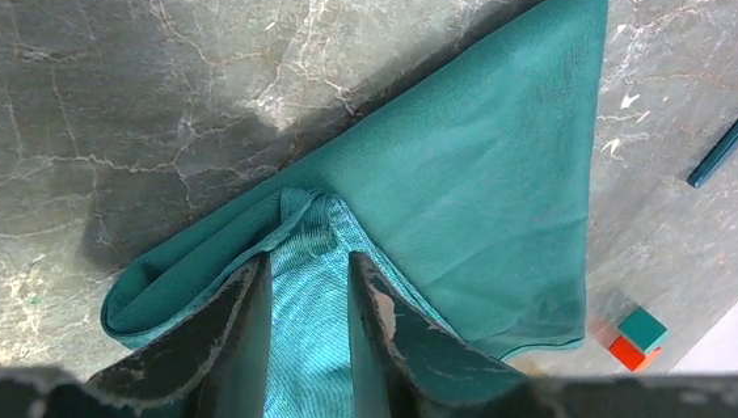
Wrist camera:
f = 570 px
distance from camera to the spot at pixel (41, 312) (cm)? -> 13.7
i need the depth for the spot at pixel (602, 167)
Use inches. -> 10.7
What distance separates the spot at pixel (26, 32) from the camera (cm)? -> 9.7
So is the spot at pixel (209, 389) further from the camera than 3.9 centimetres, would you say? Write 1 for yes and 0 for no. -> 1
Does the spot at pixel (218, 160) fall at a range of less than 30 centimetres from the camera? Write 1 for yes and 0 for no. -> 1
